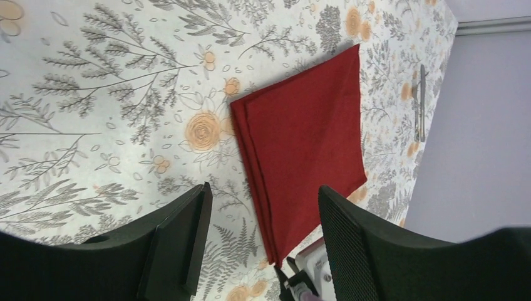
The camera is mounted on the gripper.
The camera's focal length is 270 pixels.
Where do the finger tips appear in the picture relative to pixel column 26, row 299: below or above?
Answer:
above
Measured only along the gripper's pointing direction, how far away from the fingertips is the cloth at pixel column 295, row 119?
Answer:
about 0.174 meters
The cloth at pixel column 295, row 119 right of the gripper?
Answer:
yes
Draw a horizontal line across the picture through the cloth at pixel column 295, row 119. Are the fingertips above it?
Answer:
no
